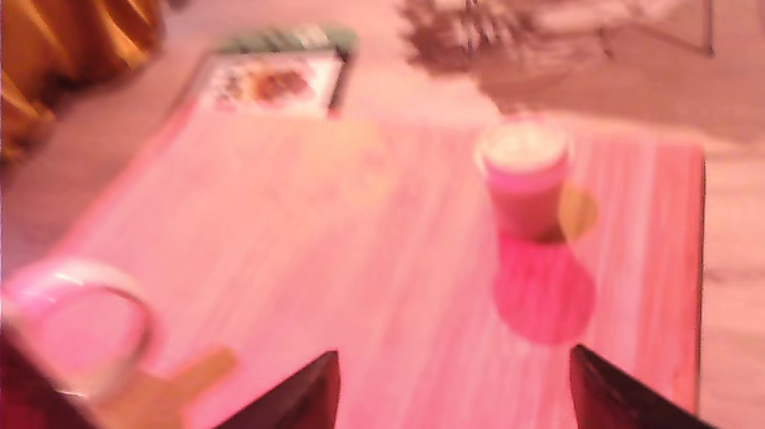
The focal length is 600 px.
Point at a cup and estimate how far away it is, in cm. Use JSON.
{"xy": [523, 159], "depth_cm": 21.3}
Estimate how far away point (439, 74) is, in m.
1.592
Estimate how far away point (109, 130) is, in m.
1.588
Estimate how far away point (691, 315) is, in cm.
20.9
